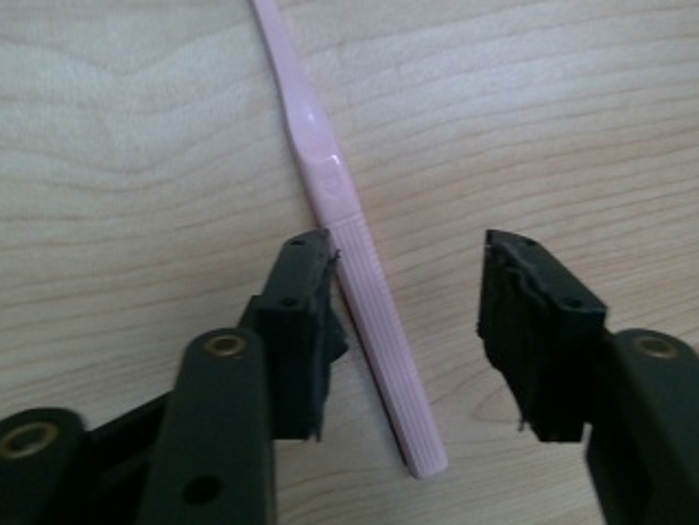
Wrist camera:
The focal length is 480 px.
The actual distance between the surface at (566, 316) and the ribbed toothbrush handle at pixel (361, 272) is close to 2.7 in.
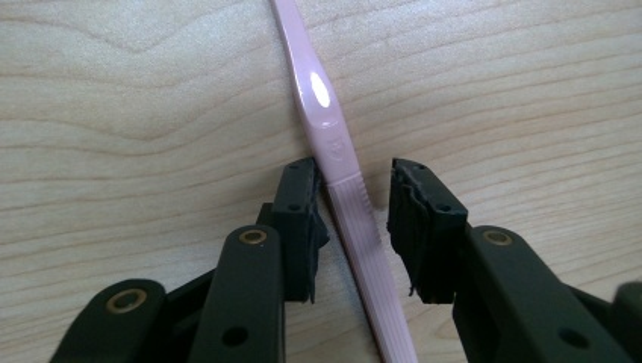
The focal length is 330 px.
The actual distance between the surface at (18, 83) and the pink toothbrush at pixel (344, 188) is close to 3.7 in.
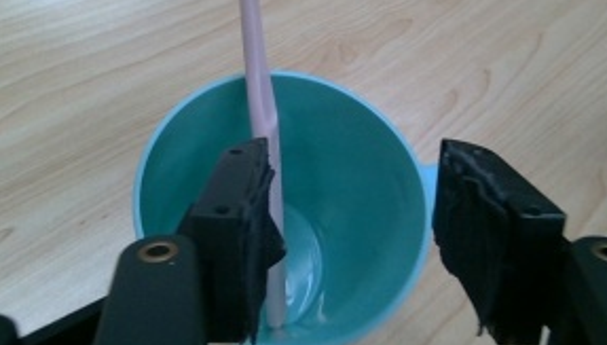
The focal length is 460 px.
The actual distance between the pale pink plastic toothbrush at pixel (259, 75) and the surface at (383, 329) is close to 5.8 in.
